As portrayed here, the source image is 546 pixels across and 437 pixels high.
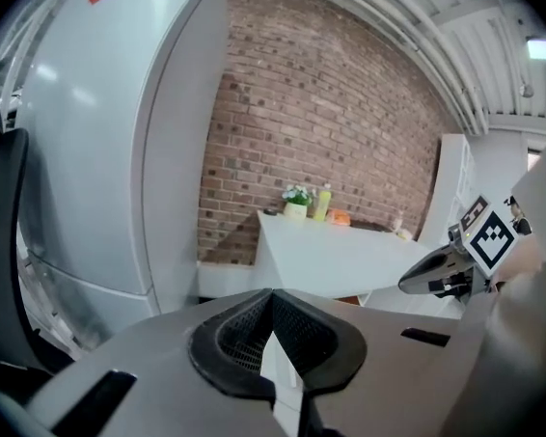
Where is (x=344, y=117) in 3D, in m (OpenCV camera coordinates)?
(0.445, -0.621, 0.743)

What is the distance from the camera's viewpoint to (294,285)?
0.278m

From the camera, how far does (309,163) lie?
798 mm

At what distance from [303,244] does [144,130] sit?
49.7 cm

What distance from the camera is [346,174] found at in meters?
0.866

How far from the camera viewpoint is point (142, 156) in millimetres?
165

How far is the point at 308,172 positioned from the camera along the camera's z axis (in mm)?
814

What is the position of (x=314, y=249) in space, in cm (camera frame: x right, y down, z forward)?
(13.9, 10.2, 47.0)

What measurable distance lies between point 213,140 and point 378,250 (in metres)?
0.962

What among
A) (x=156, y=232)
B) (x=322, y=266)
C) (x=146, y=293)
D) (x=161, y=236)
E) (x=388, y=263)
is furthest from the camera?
(x=388, y=263)

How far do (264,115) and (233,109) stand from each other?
6.37 inches

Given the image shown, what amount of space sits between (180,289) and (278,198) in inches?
25.74

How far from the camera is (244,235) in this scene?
0.856 metres

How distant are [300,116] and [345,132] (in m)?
0.309

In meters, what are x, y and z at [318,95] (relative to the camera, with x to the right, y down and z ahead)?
(0.268, -0.710, 0.674)

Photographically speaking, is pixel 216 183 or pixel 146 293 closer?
pixel 146 293

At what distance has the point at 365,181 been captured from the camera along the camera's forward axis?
91.2 centimetres

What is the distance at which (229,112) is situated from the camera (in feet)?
2.059

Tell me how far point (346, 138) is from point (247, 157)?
62.2 cm

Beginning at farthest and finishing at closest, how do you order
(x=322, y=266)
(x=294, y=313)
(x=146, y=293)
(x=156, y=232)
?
(x=322, y=266)
(x=156, y=232)
(x=146, y=293)
(x=294, y=313)

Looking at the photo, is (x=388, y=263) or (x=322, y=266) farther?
(x=388, y=263)

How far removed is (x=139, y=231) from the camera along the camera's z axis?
0.193m
